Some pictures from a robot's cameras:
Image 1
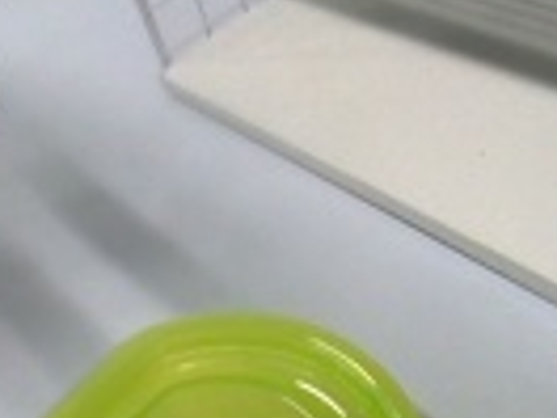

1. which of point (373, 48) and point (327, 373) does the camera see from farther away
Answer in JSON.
{"result": "point (373, 48)"}
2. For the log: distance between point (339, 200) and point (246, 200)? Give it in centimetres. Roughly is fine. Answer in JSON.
{"result_cm": 4}
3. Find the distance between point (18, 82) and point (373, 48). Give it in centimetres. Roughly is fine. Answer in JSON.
{"result_cm": 20}
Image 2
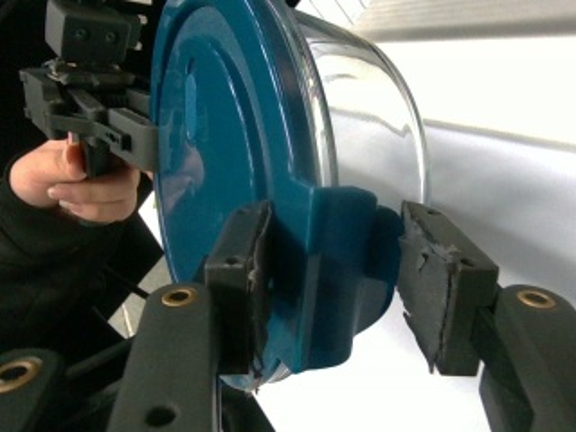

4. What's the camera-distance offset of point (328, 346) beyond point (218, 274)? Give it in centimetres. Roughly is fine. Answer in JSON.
{"result_cm": 3}
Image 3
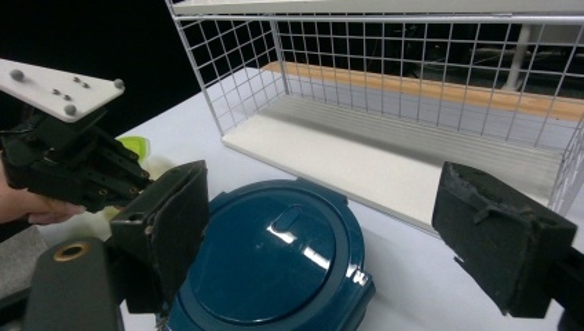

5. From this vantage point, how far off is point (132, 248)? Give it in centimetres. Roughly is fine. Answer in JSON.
{"result_cm": 6}
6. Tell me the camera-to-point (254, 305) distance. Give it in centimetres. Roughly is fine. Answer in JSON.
{"result_cm": 18}
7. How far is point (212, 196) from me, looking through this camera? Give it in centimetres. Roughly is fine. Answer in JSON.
{"result_cm": 38}
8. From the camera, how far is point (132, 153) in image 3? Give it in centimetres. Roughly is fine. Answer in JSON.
{"result_cm": 28}
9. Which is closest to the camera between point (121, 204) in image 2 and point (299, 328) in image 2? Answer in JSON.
{"result": "point (299, 328) in image 2"}
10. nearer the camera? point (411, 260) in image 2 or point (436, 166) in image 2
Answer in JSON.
{"result": "point (411, 260) in image 2"}
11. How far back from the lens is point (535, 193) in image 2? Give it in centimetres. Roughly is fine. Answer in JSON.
{"result_cm": 23}
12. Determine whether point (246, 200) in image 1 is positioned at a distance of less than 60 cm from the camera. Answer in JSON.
{"result": true}
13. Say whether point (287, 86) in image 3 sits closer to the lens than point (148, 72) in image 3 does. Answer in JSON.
{"result": true}
